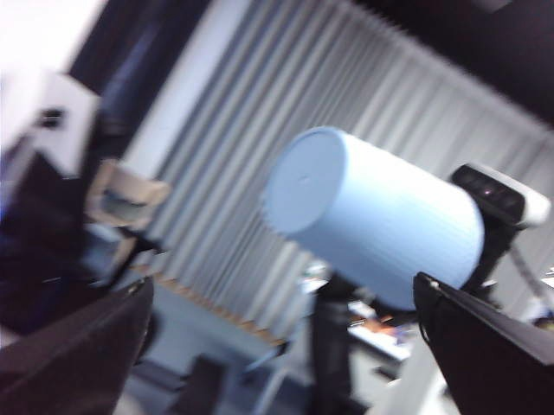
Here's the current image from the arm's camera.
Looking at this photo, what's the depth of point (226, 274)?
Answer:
About 309.4 centimeters
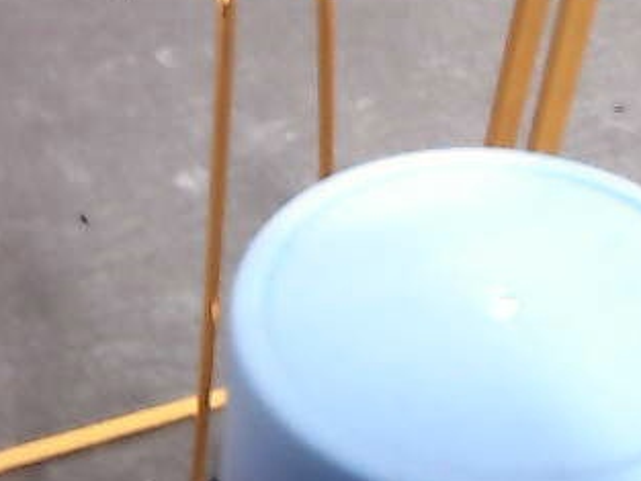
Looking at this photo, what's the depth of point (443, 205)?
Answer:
About 10.6 centimeters
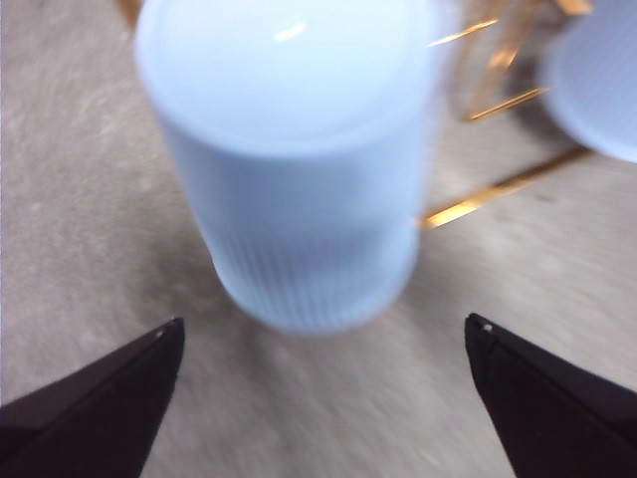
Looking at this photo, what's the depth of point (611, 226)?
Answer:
About 23.3 centimeters
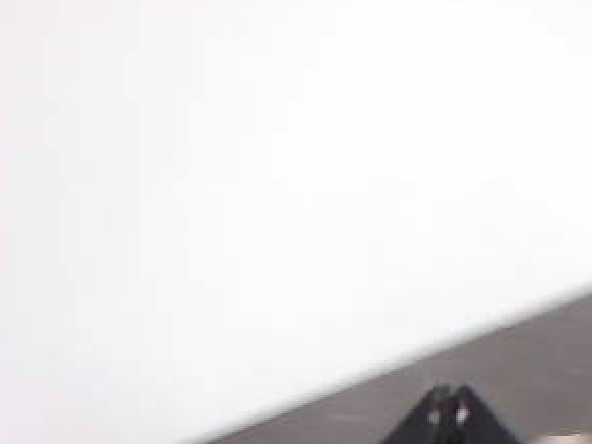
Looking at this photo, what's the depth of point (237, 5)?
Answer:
About 73.3 centimeters
